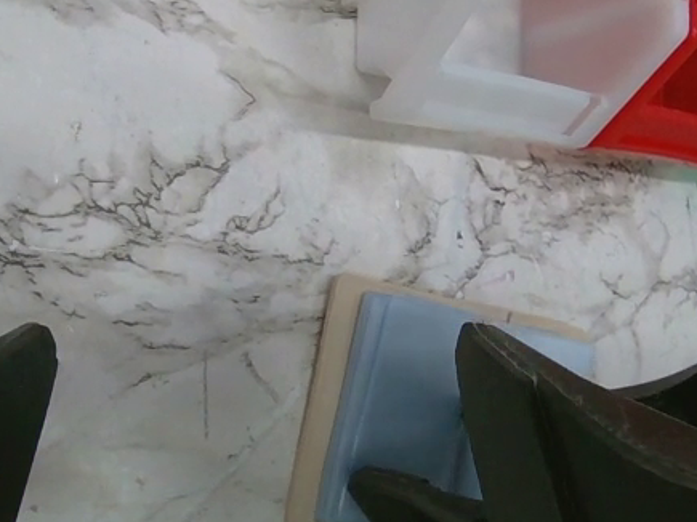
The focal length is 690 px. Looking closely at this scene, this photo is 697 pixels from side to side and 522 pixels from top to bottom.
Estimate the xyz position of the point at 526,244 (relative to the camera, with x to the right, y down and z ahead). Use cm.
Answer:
(8.7, -0.8, 35.1)

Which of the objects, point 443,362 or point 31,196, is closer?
point 31,196

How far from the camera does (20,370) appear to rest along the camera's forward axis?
4.86 inches

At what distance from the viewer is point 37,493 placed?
21.5cm

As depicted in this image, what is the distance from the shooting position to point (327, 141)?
0.921ft

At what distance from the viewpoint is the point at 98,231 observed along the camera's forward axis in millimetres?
226

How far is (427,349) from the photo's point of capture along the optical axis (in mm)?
306

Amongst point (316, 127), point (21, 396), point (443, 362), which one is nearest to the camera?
point (21, 396)

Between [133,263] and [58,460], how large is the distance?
6.9 cm

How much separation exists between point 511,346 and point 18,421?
9.2 cm

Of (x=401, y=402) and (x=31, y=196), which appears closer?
(x=31, y=196)

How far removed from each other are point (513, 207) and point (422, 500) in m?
0.16

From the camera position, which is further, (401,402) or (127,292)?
(401,402)

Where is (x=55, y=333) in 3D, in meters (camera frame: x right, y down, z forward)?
(-0.095, 0.024, 0.218)

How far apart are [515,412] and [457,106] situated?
6.96 inches

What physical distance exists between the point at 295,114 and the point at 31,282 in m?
0.12

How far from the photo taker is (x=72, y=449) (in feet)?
0.73

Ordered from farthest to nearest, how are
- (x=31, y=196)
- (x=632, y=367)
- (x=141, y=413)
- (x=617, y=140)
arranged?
1. (x=632, y=367)
2. (x=617, y=140)
3. (x=141, y=413)
4. (x=31, y=196)

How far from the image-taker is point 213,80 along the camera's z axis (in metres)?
0.25

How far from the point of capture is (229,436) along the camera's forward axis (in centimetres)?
25.6

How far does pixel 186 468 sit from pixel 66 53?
0.15 metres

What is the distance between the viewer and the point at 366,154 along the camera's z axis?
0.29 metres

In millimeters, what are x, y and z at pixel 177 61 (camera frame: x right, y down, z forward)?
(-61, -71, 242)
